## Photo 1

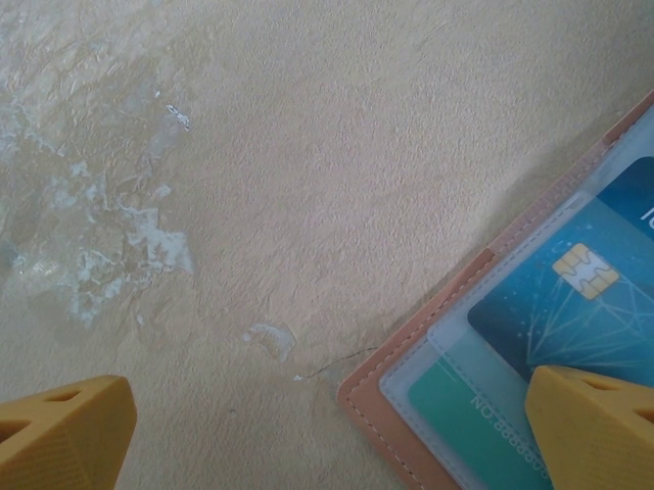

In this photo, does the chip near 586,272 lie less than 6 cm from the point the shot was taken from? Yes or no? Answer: no
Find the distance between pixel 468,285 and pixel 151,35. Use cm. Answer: 13.3 cm
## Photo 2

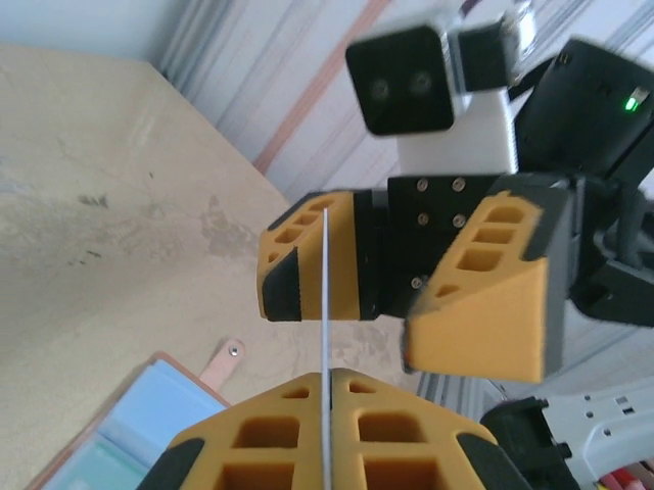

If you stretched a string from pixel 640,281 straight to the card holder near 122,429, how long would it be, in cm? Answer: 32.2 cm
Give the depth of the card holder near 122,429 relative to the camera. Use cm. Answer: 28.3 cm
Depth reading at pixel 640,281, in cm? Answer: 16.0 cm
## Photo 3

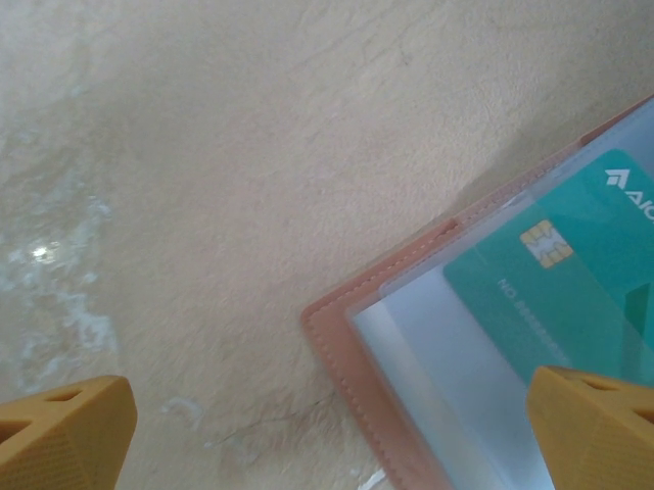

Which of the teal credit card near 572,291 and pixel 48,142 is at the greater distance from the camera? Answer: pixel 48,142
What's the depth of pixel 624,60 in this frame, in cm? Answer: 12.3 cm
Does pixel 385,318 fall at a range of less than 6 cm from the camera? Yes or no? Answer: no
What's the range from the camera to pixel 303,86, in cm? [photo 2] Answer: 70.2 cm
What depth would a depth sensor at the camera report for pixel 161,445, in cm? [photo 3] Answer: 13.1 cm
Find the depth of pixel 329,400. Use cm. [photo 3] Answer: 12.5 cm
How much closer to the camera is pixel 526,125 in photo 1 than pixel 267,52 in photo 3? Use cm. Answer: 2.6 cm
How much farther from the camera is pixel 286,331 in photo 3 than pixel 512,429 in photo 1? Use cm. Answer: 3.7 cm
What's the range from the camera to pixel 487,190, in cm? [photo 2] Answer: 15.6 cm
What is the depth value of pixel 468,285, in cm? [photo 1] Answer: 10.7 cm
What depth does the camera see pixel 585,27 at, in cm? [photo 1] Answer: 11.8 cm
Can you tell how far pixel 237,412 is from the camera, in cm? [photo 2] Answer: 7.2 cm
